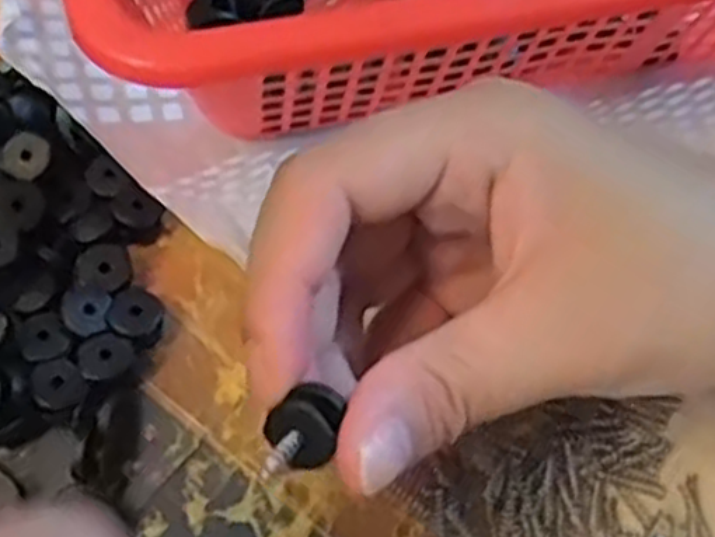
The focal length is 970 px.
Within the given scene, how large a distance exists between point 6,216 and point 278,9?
3.94 inches

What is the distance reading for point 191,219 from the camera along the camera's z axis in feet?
0.83

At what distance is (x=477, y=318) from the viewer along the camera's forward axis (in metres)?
0.18

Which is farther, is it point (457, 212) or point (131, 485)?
point (131, 485)

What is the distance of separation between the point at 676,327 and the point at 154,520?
0.406 feet

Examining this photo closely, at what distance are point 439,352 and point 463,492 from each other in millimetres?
64

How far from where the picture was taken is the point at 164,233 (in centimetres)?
26.1

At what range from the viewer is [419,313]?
22.6 centimetres

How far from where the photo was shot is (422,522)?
0.23 metres

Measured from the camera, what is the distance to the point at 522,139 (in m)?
0.19

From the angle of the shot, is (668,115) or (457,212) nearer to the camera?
(457,212)

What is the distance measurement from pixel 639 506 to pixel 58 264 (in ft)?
0.51

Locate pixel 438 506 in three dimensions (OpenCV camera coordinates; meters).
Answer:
(0.019, 0.055, 0.229)

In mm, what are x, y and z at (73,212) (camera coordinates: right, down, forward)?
(-75, -15, 253)

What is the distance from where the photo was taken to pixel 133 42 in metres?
0.20

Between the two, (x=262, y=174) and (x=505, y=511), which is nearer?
(x=505, y=511)

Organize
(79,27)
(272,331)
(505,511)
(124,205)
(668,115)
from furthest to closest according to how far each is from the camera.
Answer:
(668,115), (124,205), (505,511), (79,27), (272,331)

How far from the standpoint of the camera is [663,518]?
0.765 ft

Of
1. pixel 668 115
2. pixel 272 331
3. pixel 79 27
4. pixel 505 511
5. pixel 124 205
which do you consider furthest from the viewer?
pixel 668 115

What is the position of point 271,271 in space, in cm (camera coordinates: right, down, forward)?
(-1.6, 0.0, 17.5)

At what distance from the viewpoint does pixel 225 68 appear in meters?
0.20

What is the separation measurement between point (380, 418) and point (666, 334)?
5.9 cm

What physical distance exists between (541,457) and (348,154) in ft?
0.31
